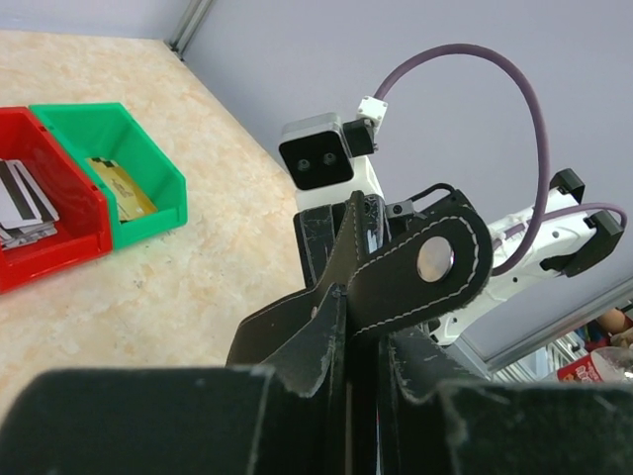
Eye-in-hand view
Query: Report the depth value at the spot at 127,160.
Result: 0.627 metres
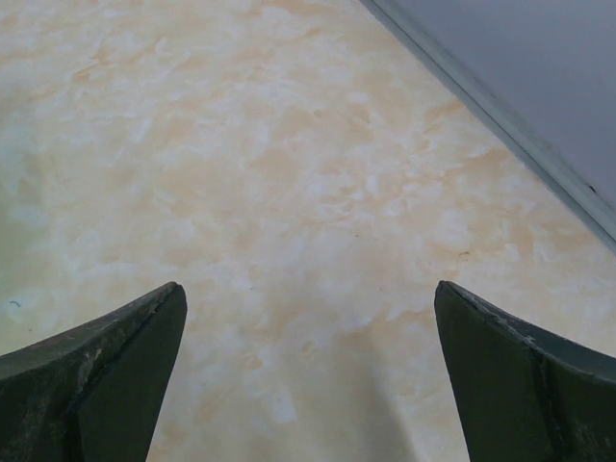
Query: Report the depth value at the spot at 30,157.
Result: 0.276 metres
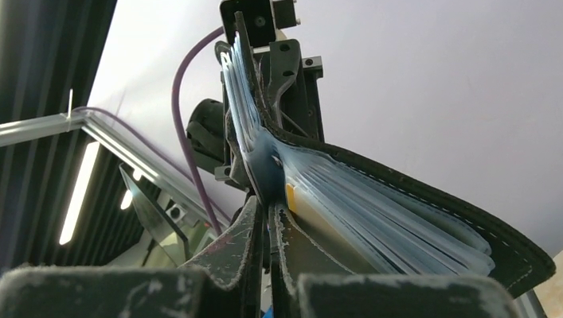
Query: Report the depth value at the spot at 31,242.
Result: 2.846 metres
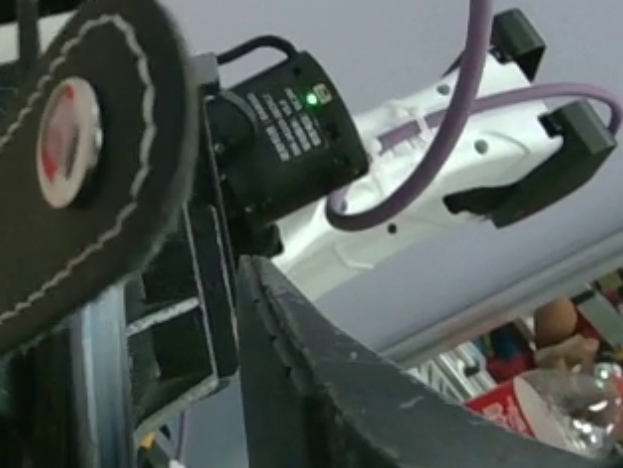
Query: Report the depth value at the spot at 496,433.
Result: 0.086 metres
